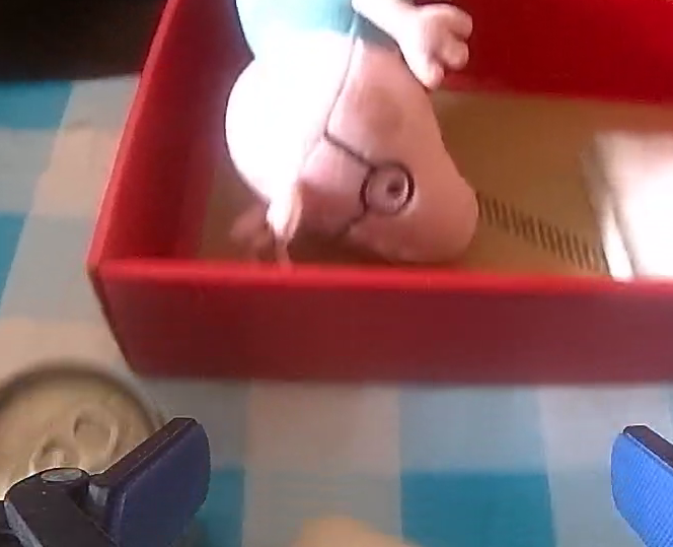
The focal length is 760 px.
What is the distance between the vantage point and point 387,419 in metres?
0.283

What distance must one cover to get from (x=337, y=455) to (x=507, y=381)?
7.2 cm

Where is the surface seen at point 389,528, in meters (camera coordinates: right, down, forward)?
(0.018, 0.090, 0.257)

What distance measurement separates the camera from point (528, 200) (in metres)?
0.345

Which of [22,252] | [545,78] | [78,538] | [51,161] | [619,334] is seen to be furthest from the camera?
[545,78]

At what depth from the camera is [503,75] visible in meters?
0.385

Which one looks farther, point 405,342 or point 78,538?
point 405,342

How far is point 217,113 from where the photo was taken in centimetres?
36.6

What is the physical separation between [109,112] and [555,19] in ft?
0.762

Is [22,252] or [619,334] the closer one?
[619,334]

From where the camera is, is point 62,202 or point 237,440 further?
point 62,202

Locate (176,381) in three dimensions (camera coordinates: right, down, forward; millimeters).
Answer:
(-62, 41, 288)

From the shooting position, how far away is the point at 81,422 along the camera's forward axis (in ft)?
0.580

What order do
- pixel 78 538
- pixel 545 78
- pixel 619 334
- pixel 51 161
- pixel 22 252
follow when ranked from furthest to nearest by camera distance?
pixel 545 78 → pixel 51 161 → pixel 22 252 → pixel 619 334 → pixel 78 538

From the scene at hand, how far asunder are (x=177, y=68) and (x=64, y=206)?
0.083 m

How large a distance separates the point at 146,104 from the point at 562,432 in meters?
0.204

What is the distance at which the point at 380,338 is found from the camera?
0.855ft

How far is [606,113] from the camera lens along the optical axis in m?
0.384

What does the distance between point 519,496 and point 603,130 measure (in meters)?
0.206

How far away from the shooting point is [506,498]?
26.4 centimetres

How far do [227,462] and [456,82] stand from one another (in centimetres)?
23.0

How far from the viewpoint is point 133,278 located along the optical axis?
0.766 feet

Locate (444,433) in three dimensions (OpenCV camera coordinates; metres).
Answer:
(0.040, 0.060, 0.279)
